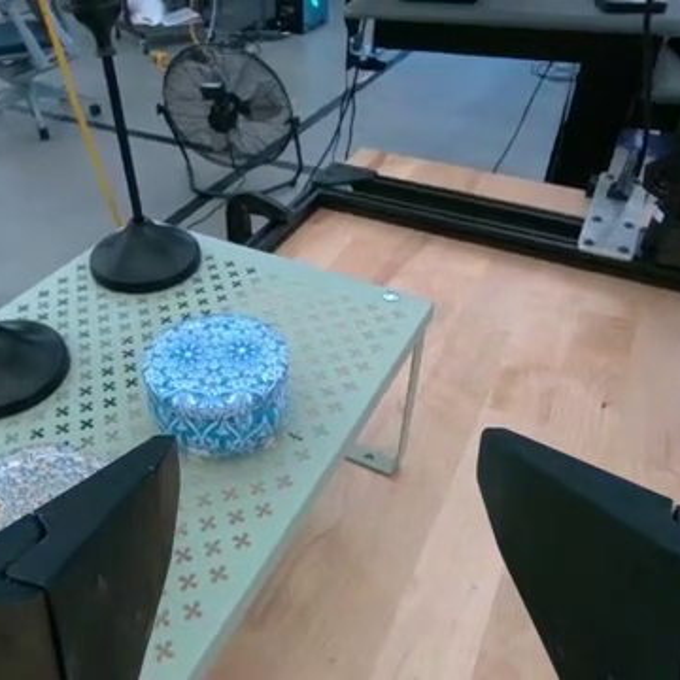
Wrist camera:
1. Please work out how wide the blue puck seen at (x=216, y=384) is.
0.058 m
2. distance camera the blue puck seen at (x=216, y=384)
0.245 m
